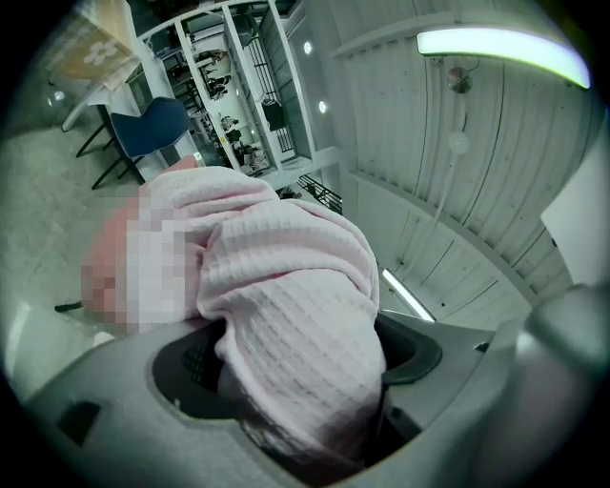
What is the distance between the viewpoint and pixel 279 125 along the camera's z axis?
3.981ft

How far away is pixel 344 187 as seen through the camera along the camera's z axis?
8.619 ft

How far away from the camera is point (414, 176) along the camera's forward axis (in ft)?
4.84

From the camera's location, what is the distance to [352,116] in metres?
1.76

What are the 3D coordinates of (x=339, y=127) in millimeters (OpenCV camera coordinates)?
(533, -1803, 1866)

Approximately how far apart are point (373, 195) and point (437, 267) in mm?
1578

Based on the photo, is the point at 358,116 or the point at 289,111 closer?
the point at 289,111

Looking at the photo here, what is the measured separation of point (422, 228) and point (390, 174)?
0.90 meters

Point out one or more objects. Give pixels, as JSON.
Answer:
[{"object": "cloth", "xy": [285, 314]}]

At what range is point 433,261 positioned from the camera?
1719mm

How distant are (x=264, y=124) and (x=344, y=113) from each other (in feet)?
4.75

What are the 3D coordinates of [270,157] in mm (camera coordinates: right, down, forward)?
(-450, -1077, 1648)

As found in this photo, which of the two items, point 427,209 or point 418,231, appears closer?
point 427,209

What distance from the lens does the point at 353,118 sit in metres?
1.78

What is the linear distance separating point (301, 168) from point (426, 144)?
1.44 metres

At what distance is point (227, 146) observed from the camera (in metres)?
1.09

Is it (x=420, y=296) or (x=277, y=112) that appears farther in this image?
(x=420, y=296)

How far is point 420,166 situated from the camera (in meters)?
1.31
